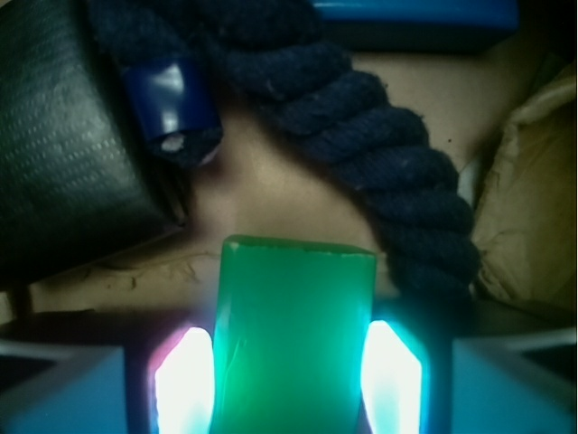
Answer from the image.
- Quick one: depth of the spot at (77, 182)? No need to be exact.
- 2 inches
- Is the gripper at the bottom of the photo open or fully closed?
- Open, with its fingers apart.
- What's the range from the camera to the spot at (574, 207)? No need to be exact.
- 3 inches
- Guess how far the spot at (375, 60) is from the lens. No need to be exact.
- 3 inches
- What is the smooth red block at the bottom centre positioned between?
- The block is green, not red; it's between the gripper's fingers.
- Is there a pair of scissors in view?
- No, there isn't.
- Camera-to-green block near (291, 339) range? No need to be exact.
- 2 inches
